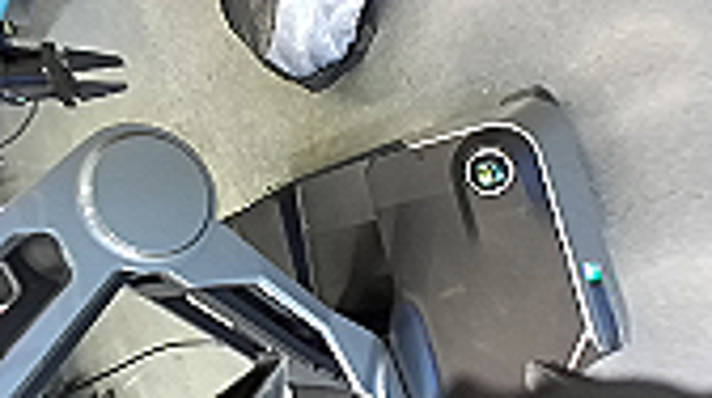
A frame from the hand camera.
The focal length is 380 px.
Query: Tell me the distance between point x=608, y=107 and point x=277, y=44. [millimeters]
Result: Close to 546 mm.
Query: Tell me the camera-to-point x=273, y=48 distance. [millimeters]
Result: That's 656 mm.
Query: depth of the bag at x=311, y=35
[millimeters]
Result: Looks like 697 mm.
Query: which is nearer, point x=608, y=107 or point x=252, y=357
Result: I'd say point x=252, y=357.
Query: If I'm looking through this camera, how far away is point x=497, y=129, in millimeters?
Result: It's about 431 mm away.
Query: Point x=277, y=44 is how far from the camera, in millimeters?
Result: 660 mm or so.
